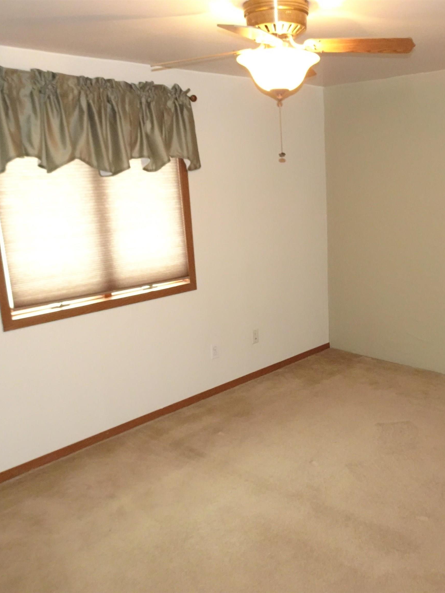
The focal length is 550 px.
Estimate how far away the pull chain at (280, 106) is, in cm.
224.1
